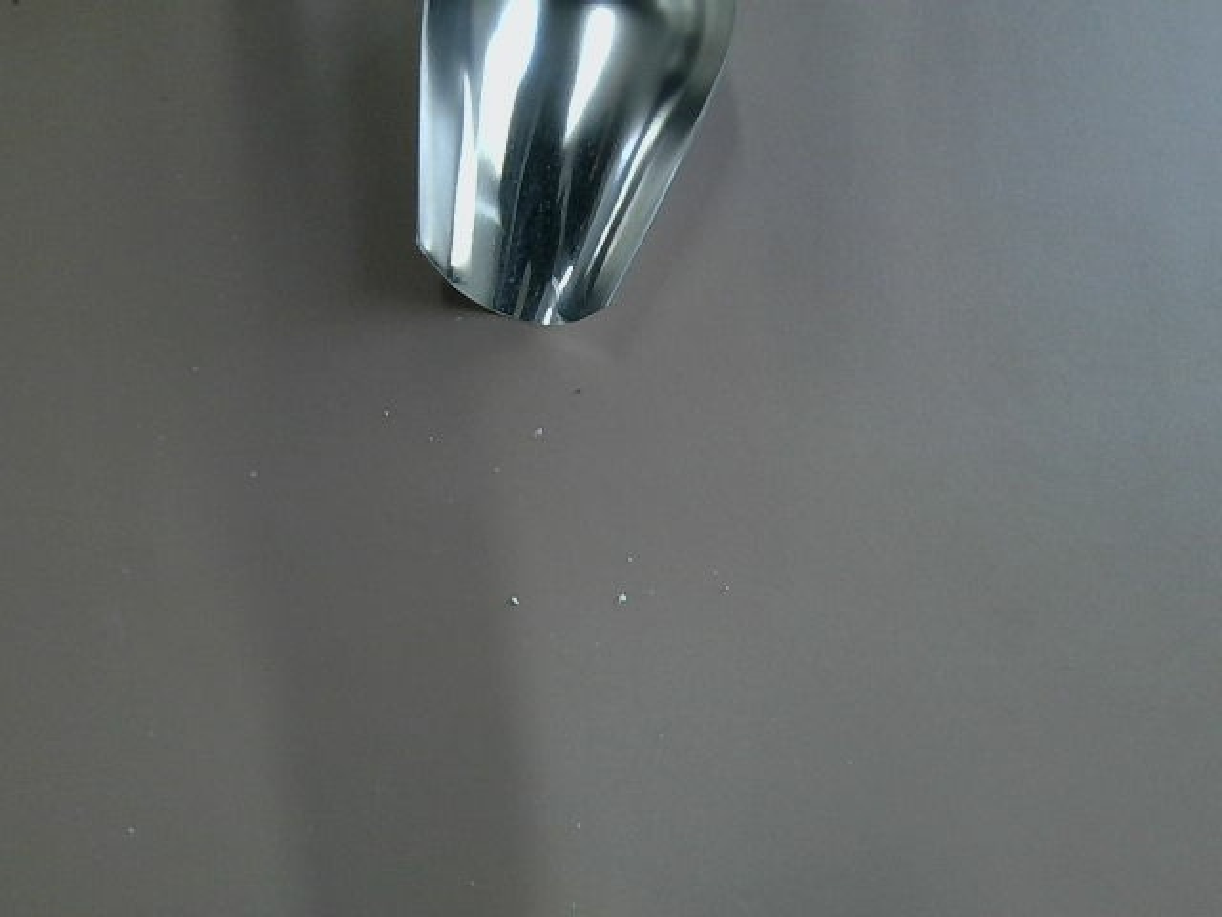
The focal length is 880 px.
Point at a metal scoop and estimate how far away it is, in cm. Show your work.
Location: (562, 106)
Edge pixels: (421, 159), (679, 162)
Apparent size = √((679 − 421)² + (162 − 159)²) = 258 px
Actual size ≈ 8.5 cm
Distance from the camera = focal length × actual size ÷ apparent size = 880 × 8.5 ÷ 258 = 29.0 cm
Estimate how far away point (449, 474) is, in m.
0.33
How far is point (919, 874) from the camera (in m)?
0.33
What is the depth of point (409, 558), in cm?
32.8
